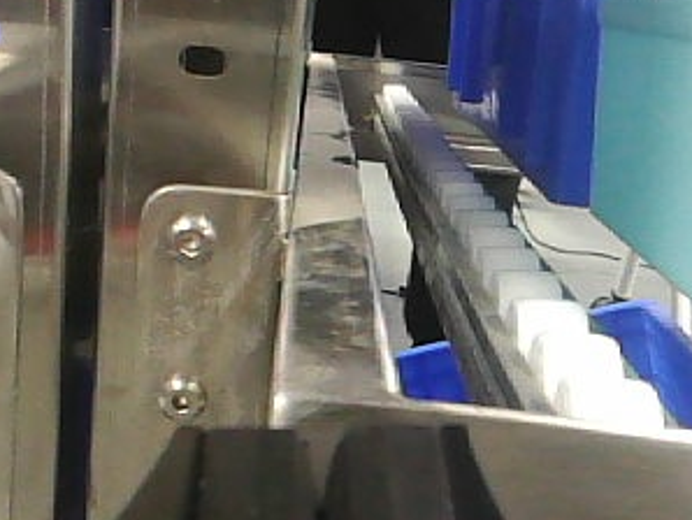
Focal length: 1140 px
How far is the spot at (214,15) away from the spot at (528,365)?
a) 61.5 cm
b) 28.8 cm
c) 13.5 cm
c
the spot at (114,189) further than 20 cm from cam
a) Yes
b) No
a
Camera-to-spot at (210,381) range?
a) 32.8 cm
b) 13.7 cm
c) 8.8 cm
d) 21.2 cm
a
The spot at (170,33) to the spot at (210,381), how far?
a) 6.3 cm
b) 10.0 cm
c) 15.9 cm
b
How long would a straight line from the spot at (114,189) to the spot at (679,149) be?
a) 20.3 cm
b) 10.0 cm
a
